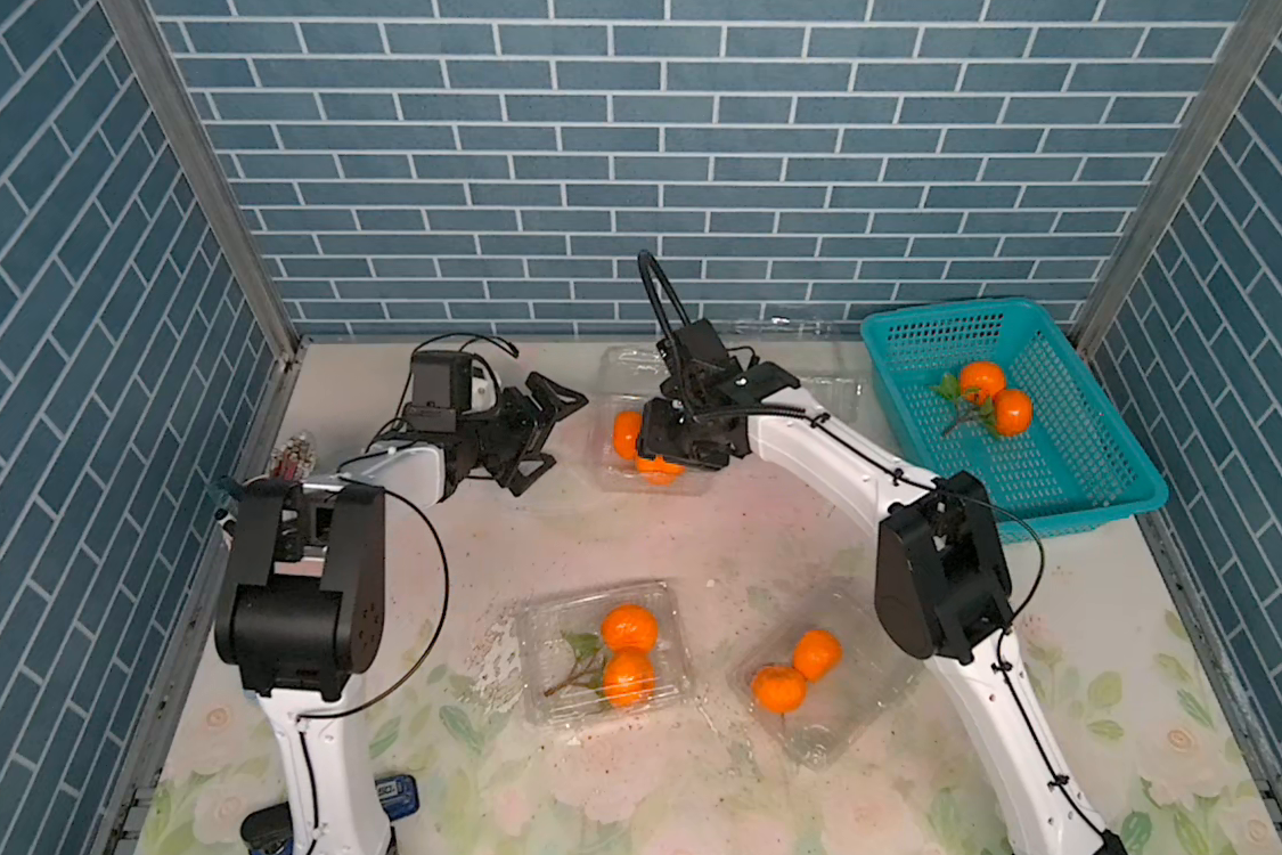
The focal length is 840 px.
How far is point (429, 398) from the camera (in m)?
0.826
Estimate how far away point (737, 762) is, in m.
0.855
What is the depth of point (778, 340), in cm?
124.8
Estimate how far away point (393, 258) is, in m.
1.159
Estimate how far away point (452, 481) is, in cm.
79.6
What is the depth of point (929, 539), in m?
0.626
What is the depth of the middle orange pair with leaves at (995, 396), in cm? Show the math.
Opposite edges: (957, 372), (1033, 420)
Physical span ~ 11.3 cm
Span in the image = sqrt((1033 - 957)**2 + (420 - 372)**2) = 90 px
Depth = focal length * physical span / span in the image = 840 * 11.3 / 90 = 105.5 cm
